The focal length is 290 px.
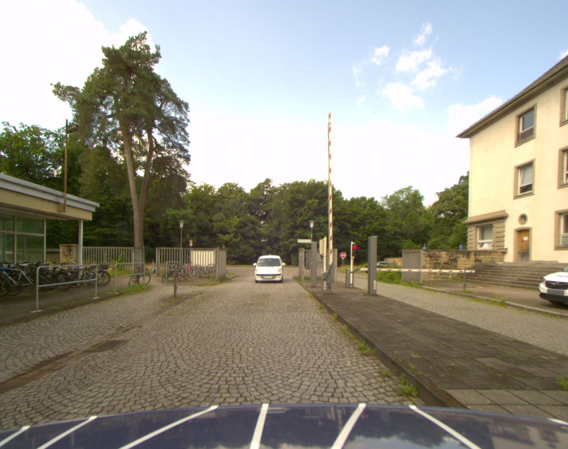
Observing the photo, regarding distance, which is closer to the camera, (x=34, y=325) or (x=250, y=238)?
(x=34, y=325)

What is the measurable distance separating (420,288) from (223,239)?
46.1m

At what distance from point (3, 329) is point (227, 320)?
4937mm

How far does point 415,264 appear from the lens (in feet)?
62.4

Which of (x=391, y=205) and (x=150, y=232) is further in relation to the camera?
(x=391, y=205)

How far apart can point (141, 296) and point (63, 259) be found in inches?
544

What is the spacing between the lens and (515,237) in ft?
66.2

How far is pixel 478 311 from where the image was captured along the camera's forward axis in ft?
31.9

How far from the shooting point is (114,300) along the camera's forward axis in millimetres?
9855

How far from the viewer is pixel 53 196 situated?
10129 mm

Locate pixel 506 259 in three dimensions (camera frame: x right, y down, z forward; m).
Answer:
(15.35, 2.55, 20.83)

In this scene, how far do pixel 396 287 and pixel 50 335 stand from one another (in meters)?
16.8

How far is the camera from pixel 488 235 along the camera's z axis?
2369cm

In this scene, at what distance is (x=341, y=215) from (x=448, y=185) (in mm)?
21072

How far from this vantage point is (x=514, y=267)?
17.9m

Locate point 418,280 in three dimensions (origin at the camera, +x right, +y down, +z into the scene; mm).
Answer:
(8431, 3573, 18415)

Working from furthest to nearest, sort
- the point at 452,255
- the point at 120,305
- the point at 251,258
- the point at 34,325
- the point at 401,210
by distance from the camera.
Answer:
the point at 401,210
the point at 251,258
the point at 452,255
the point at 120,305
the point at 34,325

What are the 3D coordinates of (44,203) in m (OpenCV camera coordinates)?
(-8.65, -0.74, 9.93)

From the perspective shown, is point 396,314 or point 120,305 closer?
point 396,314

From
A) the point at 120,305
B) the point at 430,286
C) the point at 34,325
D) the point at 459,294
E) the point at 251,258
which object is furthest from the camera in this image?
the point at 251,258

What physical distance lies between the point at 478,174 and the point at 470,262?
310 inches

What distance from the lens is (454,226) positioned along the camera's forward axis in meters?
46.8

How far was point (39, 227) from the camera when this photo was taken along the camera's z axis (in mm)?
11947
